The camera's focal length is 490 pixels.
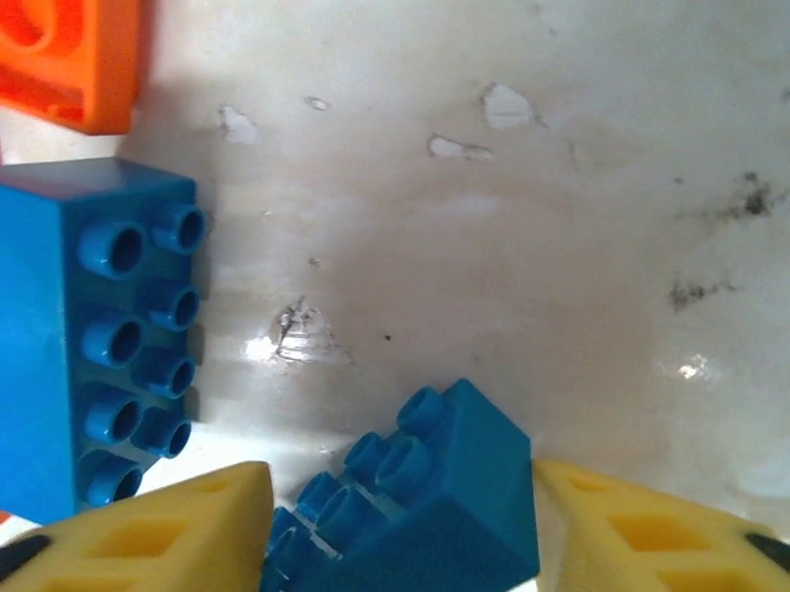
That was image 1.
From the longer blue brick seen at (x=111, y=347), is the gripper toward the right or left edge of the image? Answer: right
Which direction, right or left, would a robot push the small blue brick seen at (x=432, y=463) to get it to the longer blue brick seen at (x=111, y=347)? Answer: left
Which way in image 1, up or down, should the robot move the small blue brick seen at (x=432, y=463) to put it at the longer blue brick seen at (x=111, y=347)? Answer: up
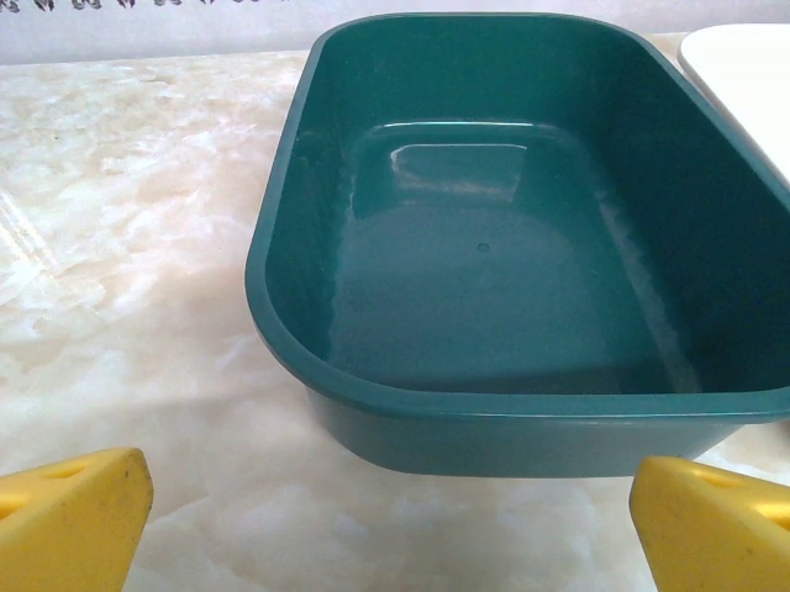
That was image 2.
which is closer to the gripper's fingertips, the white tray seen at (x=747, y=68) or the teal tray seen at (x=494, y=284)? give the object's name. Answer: the teal tray
